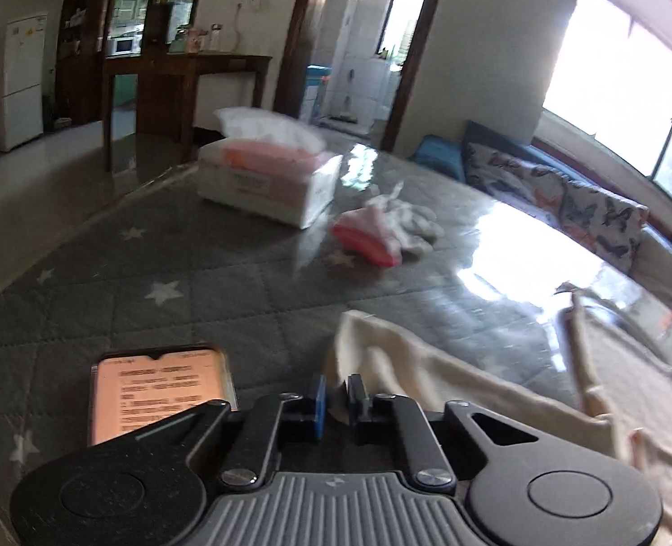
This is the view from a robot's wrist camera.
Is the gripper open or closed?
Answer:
The gripper looks mostly closed, with a small gap between its fingertips.
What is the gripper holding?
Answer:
It doesn't appear to be holding anything, though a beige cloth lies just behind its fingertips.
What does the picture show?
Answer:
A black gripper is in front of a grey, star-patterned table with a phone, a tissue pack, a crumpled pink and grey cloth item and a beige cloth on it, in a room with a sofa by a window.
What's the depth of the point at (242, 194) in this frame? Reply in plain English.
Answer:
The point at (242, 194) lies at roughly 29.7 centimeters from the camera.
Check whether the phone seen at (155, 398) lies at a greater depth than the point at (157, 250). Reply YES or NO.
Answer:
NO.
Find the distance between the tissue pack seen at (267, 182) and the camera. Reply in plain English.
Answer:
The tissue pack seen at (267, 182) has a depth from the camera of 28.5 centimeters.
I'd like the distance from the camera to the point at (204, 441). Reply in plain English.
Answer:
Along the camera's viewing axis, the point at (204, 441) is 6.9 centimeters out.
